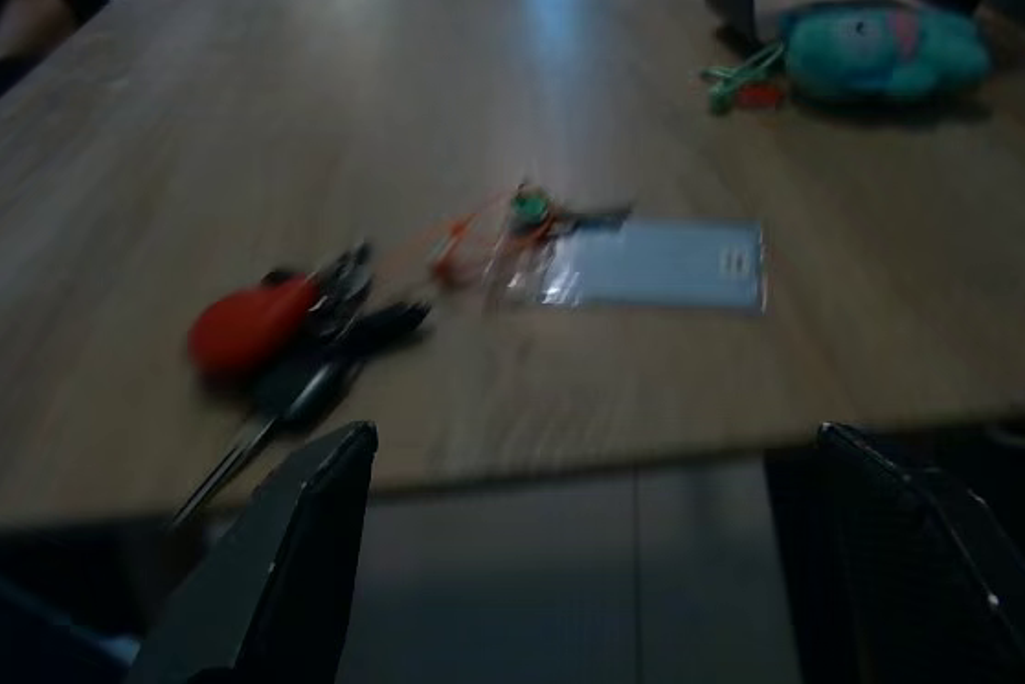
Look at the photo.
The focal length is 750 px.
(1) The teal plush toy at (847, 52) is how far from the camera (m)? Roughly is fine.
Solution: 0.40
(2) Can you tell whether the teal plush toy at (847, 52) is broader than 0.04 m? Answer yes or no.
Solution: yes
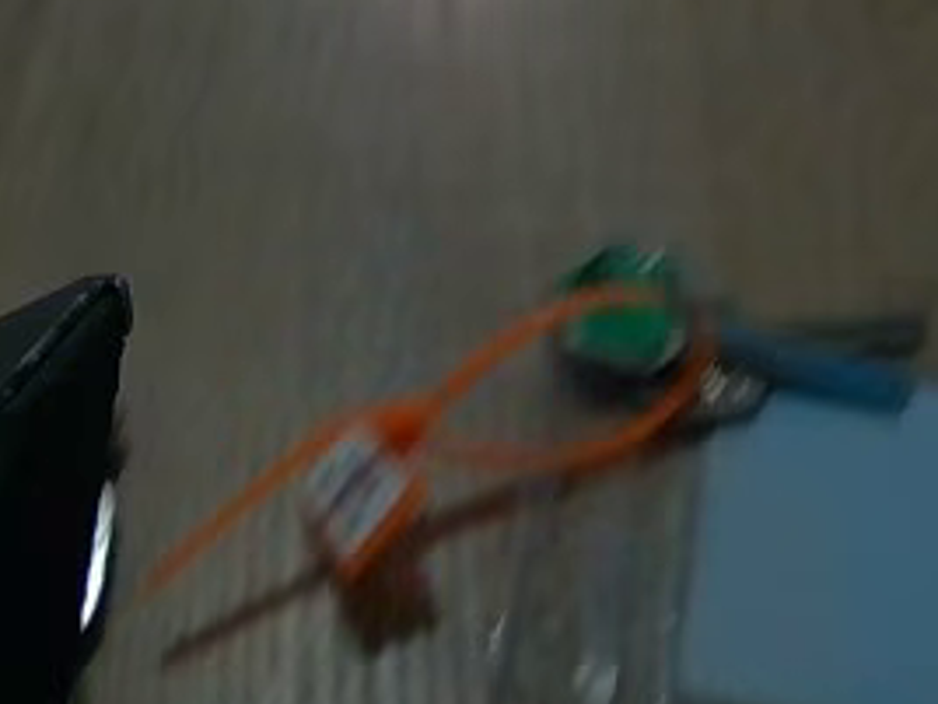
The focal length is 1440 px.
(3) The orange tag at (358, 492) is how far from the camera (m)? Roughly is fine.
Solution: 0.19
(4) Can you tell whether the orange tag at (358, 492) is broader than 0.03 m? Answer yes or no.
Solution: no
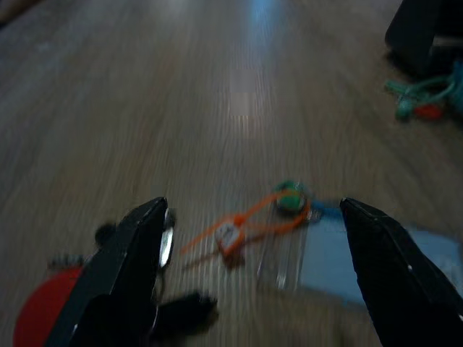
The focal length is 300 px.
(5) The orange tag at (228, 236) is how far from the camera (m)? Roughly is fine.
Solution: 0.17
